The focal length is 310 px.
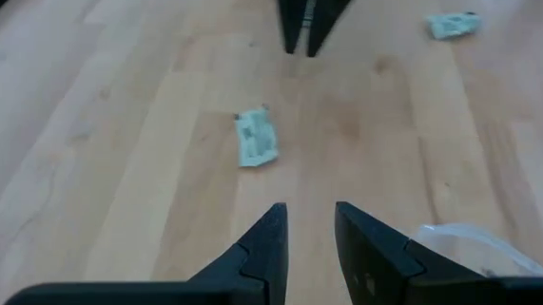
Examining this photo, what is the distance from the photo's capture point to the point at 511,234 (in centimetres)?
19.6

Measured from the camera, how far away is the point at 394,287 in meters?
0.06

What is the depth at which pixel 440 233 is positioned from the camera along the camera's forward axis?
20.0 cm

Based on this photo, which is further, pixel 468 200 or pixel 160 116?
pixel 160 116

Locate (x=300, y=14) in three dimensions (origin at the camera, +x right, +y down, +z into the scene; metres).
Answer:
(0.025, -0.117, 0.261)

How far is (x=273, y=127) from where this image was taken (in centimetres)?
25.8

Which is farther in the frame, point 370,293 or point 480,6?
point 480,6

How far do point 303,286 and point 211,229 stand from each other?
0.241 feet

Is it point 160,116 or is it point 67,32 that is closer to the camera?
point 160,116

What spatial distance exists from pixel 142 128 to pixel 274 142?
0.12 m

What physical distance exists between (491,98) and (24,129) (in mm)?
413

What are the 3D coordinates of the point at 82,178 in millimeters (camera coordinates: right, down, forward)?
(-151, 21, 249)

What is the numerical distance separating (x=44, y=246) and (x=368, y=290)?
238 mm

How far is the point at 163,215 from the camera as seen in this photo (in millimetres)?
225

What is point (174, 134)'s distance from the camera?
26.4cm

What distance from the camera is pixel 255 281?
0.184 feet

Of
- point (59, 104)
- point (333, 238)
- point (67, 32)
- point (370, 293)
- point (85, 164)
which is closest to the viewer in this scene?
point (370, 293)

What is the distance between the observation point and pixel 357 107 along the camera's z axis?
0.862ft

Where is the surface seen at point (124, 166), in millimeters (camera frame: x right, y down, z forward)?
(-119, 12, 251)

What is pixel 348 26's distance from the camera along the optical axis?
32.2cm

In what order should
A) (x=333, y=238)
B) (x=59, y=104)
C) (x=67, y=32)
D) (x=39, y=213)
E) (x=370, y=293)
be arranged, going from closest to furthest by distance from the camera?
(x=370, y=293), (x=333, y=238), (x=39, y=213), (x=59, y=104), (x=67, y=32)

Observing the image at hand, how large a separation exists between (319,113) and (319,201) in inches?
3.20

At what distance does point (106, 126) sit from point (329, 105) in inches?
7.78
